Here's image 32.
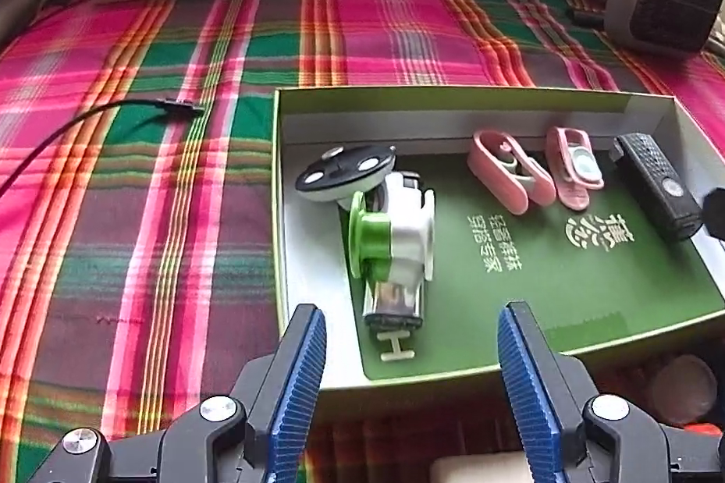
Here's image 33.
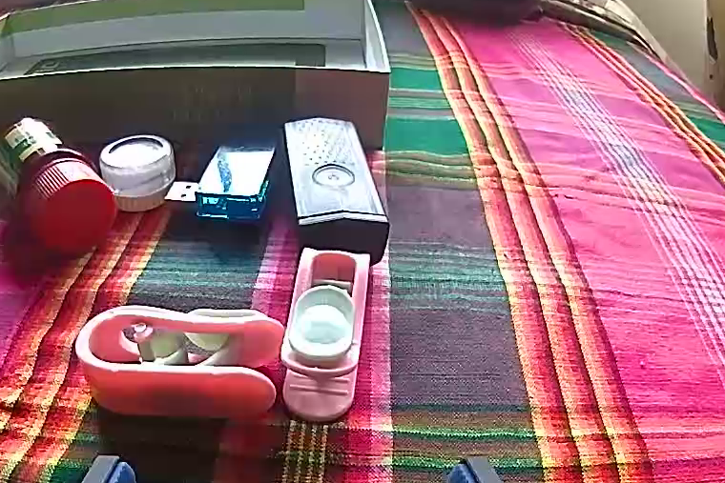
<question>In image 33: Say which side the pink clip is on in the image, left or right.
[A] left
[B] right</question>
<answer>[A]</answer>
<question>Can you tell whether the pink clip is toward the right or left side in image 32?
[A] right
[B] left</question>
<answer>[A]</answer>
